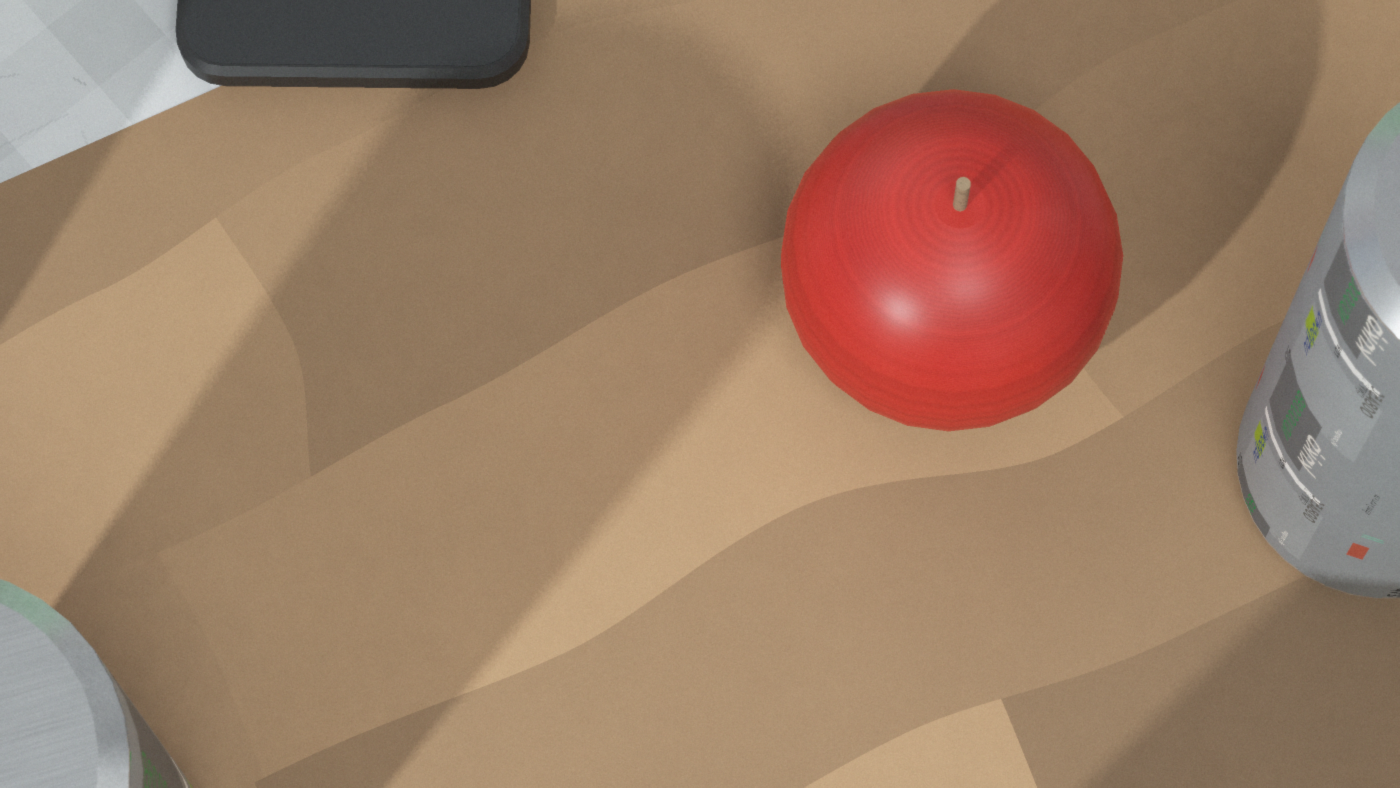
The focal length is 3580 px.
Looking through the camera, point x=915, y=181 is about 63.3 cm away.
From the viewpoint of this photo, point x=14, y=159 is 69.8 cm away.
Of point x=807, y=491 and point x=81, y=716, the one nearer the lens is point x=81, y=716.
The segment joining point x=81, y=716 and point x=222, y=784 has a length of 12.3 cm.
Point x=222, y=784 is at a depth of 65.8 cm.
The photo places point x=1384, y=330 at a depth of 54.8 cm.
From the lens, point x=585, y=462 is about 67.7 cm away.
